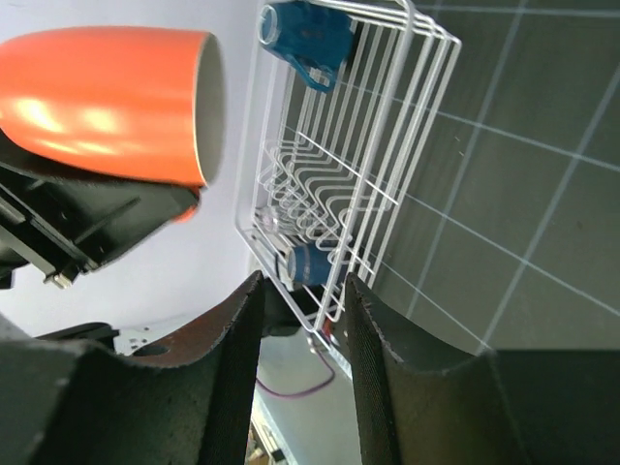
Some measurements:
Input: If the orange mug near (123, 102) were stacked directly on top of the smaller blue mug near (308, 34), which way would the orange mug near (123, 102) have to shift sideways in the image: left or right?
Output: right
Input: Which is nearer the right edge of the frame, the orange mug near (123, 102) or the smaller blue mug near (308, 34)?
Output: the smaller blue mug
